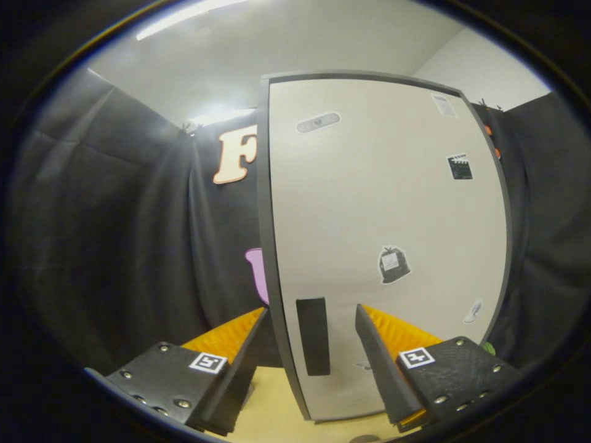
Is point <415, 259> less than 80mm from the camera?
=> no
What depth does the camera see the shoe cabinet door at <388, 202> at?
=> about 193mm
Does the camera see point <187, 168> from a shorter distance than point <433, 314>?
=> no
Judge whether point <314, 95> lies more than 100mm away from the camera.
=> yes
